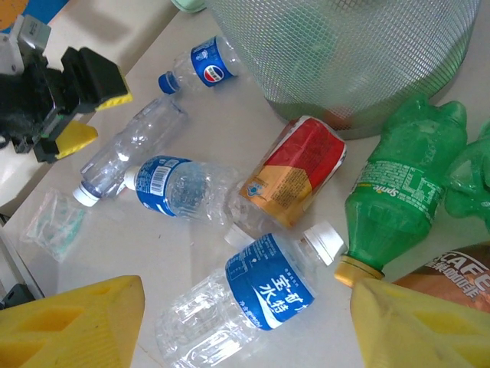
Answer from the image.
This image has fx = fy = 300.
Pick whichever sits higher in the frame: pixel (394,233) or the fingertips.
In the frame, pixel (394,233) appears higher than the fingertips.
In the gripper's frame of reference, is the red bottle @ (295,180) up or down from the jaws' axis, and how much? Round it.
In the gripper's own frame, the vertical correction needed to align with the red bottle @ (295,180) is 4 cm down.
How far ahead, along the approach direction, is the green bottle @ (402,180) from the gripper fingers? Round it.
Moving straight along its axis, the tool tip reaches the level of the green bottle @ (402,180) after 12 cm.
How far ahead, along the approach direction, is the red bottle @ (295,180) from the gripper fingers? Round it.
Moving straight along its axis, the tool tip reaches the level of the red bottle @ (295,180) after 16 cm.
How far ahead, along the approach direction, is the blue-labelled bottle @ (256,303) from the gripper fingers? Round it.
Moving straight along its axis, the tool tip reaches the level of the blue-labelled bottle @ (256,303) after 8 cm.
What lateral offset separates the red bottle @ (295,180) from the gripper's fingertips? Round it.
The left/right displacement of the red bottle @ (295,180) relative to the tool tip is 4 cm right.
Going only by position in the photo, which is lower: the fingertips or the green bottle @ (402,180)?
The fingertips are lower in the photo.
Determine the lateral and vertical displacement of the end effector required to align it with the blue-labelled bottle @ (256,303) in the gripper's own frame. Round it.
Getting the TCP in line with the blue-labelled bottle @ (256,303) takes 1 cm right and 10 cm down.
